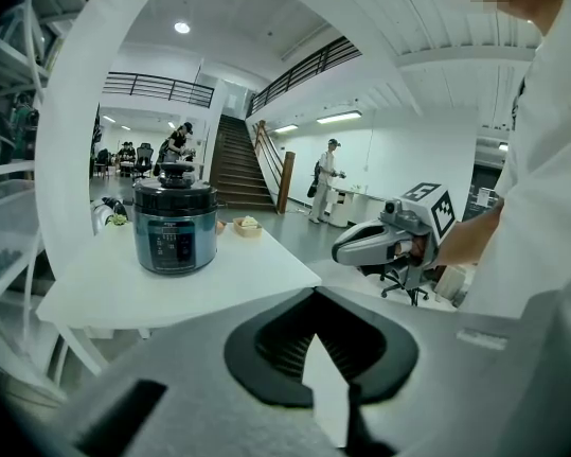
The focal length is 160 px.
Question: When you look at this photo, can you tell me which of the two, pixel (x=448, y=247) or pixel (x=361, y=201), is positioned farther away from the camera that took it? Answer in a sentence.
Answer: Between pixel (x=448, y=247) and pixel (x=361, y=201), the one lying at greater depth is pixel (x=361, y=201).

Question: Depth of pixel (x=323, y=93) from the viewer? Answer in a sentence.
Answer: Along the camera's viewing axis, pixel (x=323, y=93) is 235 centimetres out.

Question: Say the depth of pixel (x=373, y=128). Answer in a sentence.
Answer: The depth of pixel (x=373, y=128) is 262 centimetres.

